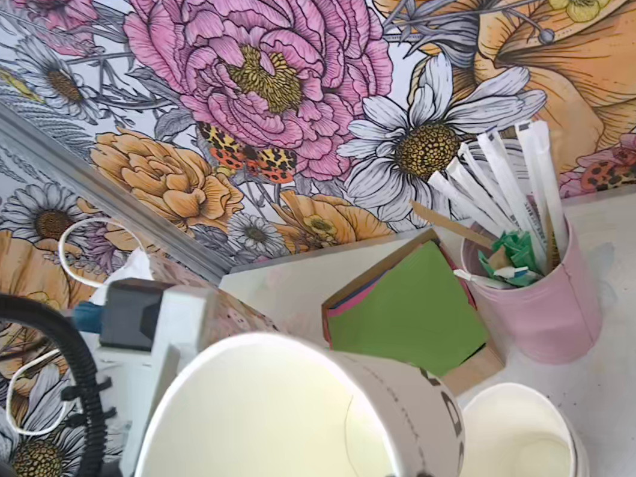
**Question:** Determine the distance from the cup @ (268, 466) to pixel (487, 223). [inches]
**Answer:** Around 11.8 in.

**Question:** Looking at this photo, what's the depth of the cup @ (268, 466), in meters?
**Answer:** About 0.150 m.

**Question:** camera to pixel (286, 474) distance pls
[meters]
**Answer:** Somewhere near 0.155 m.

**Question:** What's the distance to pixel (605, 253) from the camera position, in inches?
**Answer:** Roughly 16.6 in from the viewpoint.

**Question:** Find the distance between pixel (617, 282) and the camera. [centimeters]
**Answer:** About 39.6 cm.

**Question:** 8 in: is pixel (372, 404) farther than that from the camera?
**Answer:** no

